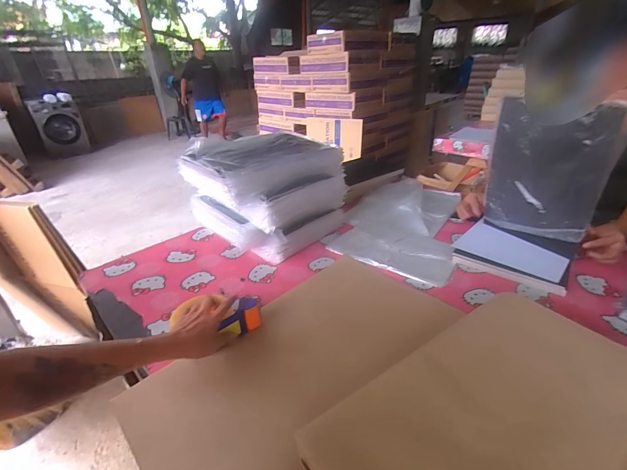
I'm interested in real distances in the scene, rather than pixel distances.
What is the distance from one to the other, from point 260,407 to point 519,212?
862mm

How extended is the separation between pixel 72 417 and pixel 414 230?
5.563ft

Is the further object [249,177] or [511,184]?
[511,184]

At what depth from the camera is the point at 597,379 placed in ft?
1.565

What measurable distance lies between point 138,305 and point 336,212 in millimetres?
637

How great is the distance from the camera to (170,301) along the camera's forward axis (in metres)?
0.777

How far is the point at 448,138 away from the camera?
2.370 meters

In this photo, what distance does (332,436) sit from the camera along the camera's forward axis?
42.7cm

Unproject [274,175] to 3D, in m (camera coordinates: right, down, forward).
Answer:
(-0.104, -0.160, 0.861)

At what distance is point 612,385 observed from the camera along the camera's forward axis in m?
0.469

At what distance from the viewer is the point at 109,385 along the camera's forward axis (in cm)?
147.8

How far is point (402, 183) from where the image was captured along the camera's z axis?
56.31 inches

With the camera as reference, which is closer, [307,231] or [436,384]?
[436,384]

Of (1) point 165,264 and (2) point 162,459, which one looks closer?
(2) point 162,459

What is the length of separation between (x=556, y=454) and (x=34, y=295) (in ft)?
7.140

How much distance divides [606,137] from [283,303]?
2.657 ft

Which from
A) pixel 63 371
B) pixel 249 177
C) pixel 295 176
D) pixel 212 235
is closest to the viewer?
pixel 63 371

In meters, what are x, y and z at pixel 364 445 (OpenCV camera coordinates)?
(0.067, 0.275, 0.417)

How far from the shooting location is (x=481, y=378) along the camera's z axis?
1.554ft

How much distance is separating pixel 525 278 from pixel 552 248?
0.553 ft

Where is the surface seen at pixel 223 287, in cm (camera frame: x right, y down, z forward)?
(-23.1, 13.5, 82.2)

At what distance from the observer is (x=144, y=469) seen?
18.58 inches

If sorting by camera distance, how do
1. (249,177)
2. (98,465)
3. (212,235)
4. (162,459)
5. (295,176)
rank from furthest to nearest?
(98,465)
(212,235)
(295,176)
(249,177)
(162,459)
